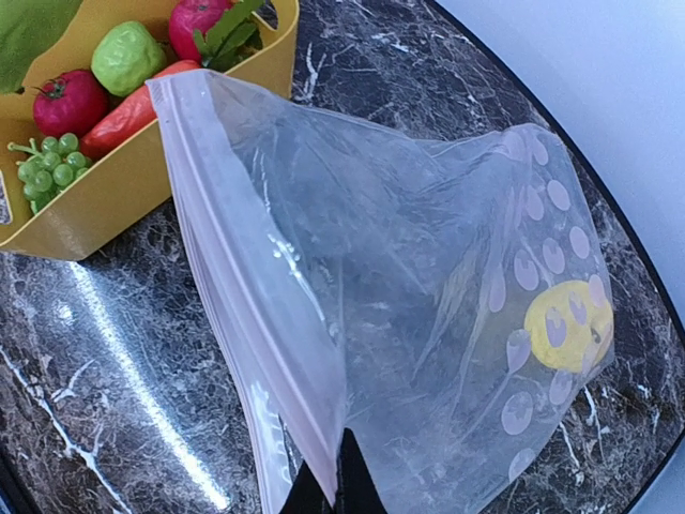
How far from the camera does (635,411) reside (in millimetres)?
282

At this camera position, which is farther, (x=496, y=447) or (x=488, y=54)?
(x=488, y=54)

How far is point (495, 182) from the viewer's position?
323mm

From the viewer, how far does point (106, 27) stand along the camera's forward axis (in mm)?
275

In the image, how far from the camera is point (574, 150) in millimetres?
342

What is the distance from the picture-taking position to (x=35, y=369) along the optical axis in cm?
27.0

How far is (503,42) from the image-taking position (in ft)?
1.15

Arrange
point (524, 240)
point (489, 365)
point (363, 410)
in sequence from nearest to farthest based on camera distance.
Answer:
point (363, 410) → point (489, 365) → point (524, 240)

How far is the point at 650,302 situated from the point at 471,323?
24.5 centimetres

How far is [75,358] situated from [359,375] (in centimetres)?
26.1

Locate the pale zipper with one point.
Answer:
[246, 290]

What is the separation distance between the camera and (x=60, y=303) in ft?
0.94

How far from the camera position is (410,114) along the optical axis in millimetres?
336

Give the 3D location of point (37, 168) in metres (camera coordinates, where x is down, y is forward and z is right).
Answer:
(-0.079, 0.248, -0.263)

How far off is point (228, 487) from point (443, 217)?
0.30 meters

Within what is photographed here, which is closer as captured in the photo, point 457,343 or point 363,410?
point 363,410

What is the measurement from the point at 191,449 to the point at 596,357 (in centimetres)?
38.9

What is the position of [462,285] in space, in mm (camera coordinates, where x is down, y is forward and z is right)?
(24, 301, 112)

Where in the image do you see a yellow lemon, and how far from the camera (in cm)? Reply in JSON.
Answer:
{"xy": [567, 321], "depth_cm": 29.1}

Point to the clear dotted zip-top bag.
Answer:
(428,299)
